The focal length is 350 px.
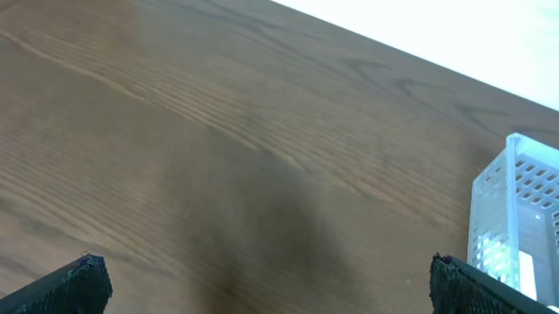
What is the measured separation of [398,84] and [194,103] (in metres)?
0.336

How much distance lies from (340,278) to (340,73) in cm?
33.1

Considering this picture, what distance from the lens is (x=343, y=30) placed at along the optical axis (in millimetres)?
642

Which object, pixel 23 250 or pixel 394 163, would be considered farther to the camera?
pixel 394 163

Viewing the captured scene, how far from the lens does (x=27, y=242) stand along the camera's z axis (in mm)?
320

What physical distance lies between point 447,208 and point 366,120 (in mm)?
159

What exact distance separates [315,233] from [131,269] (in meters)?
0.194

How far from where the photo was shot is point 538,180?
0.443 metres

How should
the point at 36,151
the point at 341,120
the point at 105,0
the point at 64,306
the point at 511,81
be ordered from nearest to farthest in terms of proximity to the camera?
1. the point at 64,306
2. the point at 36,151
3. the point at 341,120
4. the point at 105,0
5. the point at 511,81

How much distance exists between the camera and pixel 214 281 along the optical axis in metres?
0.336

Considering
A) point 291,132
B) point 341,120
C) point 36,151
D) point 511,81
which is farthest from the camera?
point 511,81

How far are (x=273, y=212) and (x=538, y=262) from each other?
323mm

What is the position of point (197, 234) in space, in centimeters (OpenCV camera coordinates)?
(-8.6, 8.1, 35.9)

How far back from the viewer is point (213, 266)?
344 millimetres

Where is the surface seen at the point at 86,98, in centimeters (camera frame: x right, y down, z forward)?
(-24.9, -7.6, 43.4)

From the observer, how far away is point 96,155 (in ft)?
1.275

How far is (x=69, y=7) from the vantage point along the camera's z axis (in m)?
0.533

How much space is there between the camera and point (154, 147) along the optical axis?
412mm

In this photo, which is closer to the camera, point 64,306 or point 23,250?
point 64,306

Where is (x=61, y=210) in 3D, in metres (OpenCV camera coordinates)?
(-0.224, 0.055, 0.344)

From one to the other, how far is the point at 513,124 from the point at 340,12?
346 mm

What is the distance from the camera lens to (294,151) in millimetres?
450

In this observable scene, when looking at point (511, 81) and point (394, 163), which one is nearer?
point (394, 163)
